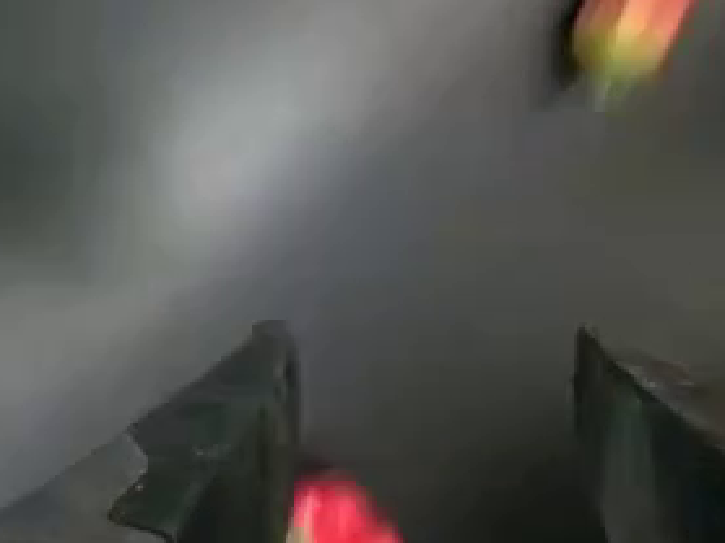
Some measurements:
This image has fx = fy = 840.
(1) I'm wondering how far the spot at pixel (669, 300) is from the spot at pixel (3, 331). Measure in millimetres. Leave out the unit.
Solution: 299
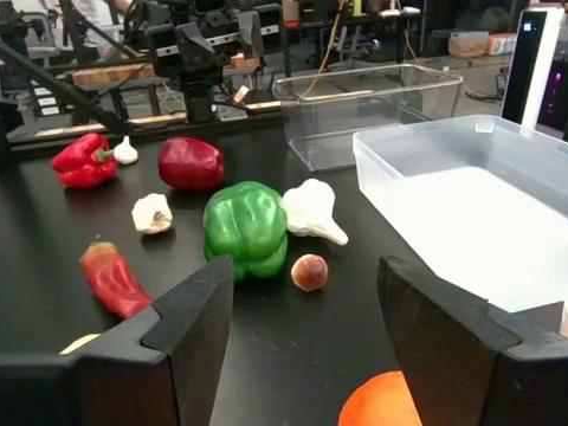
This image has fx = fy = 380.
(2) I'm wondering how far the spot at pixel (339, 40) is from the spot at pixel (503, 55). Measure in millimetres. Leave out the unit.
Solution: 2199
